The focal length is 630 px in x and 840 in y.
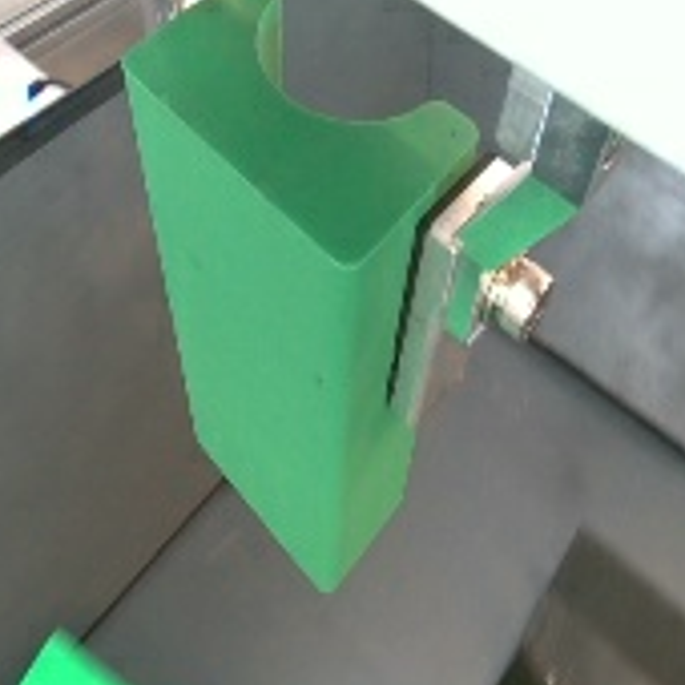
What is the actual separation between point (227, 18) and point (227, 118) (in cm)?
2.6

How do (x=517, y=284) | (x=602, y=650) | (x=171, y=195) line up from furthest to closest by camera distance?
(x=602, y=650)
(x=171, y=195)
(x=517, y=284)

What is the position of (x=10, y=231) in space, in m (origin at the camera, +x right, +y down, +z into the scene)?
(-0.200, -0.050, 0.364)

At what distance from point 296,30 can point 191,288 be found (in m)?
0.391

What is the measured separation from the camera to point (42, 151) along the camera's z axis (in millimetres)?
379

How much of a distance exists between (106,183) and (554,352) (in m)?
0.363

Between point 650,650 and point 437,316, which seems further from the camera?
point 650,650

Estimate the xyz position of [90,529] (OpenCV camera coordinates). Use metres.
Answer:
(-0.162, 0.091, 0.387)

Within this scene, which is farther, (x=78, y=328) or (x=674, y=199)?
(x=674, y=199)

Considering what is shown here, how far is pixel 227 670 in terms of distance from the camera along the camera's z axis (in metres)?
0.387

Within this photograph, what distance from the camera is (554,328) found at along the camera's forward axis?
539mm

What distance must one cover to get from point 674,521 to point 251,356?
0.432 meters

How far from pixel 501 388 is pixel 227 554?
24.3 centimetres

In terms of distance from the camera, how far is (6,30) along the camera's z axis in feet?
2.460

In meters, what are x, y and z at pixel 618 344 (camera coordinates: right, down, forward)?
(0.215, 0.002, 0.521)

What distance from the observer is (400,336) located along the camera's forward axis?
0.429 feet

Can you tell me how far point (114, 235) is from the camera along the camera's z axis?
1.327 ft

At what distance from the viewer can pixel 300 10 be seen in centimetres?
50.7

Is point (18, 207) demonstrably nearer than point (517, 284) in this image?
No

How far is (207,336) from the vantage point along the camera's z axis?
15.9 centimetres

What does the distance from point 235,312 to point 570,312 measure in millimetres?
446

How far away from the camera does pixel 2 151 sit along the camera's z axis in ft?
1.242

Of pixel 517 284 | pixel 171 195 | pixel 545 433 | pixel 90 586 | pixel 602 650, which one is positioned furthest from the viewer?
pixel 545 433
